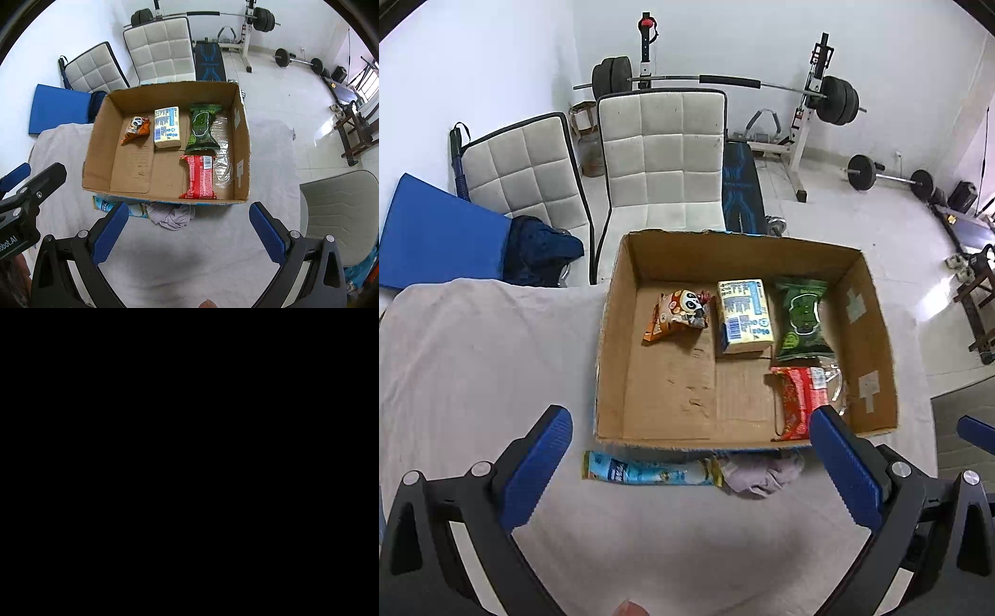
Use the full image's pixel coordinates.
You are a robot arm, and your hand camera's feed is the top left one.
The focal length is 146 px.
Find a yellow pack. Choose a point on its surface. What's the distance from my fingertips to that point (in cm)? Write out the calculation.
Where the fingertips would meet: at (190, 201), depth ≈ 12.9 cm
Yellow pack: at (167, 127), depth ≈ 31.9 cm
Ahead = object depth - fingertip depth = 31.9 - 12.9 = 19.0 cm
Right of the fingertips ≈ -5.0 cm
Down from the fingertips ≈ -11.2 cm
Straight-line distance = √(ahead² + right² + down²) = √(19.0² + (-5.0)² + (-11.2)²) = 22.6 cm
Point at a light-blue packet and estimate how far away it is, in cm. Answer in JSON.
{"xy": [104, 205], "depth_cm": 31.1}
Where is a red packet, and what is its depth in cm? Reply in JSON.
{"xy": [199, 176], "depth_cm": 29.4}
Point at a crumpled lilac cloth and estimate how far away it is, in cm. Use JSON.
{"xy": [171, 216], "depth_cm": 28.8}
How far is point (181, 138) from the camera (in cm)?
35.8
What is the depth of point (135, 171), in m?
0.342
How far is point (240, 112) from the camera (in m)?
0.276
